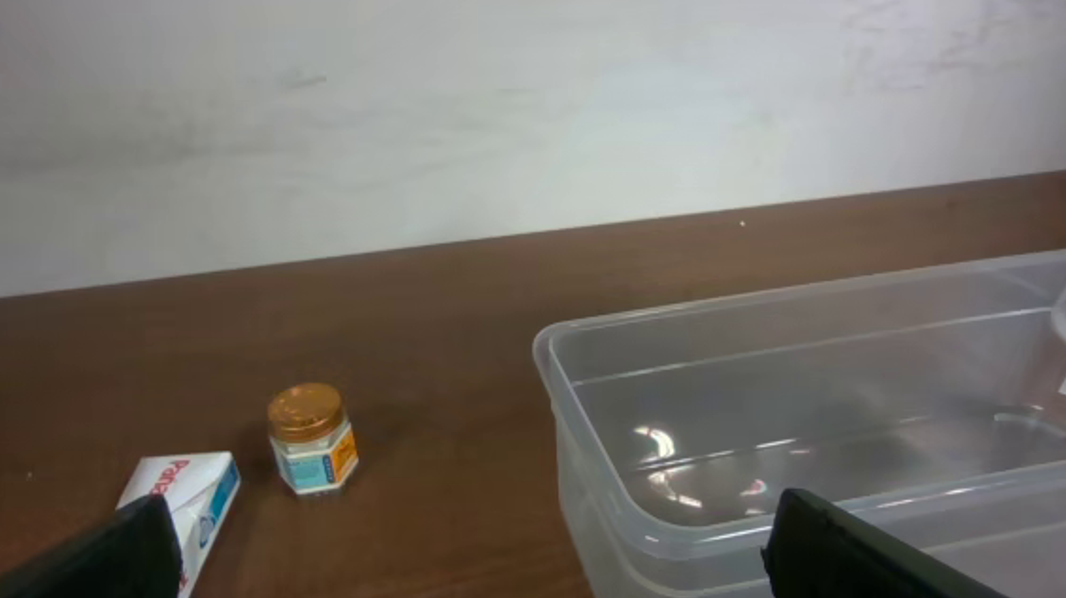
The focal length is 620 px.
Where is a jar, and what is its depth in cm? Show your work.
Pixel: (312, 438)
Endpoints: (298, 385), (325, 491)
Size in pixels = sqrt((325 - 298)^2 + (491 - 385)^2) = 109 px
Real size ≈ 5.9 cm
Depth = focal length * real size / size in pixels = 620 * 5.9 / 109 = 33.6 cm
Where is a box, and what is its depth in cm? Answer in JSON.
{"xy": [874, 391], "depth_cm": 33.6}
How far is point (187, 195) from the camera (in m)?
0.569
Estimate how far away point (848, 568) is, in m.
0.075
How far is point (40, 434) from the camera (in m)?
0.397
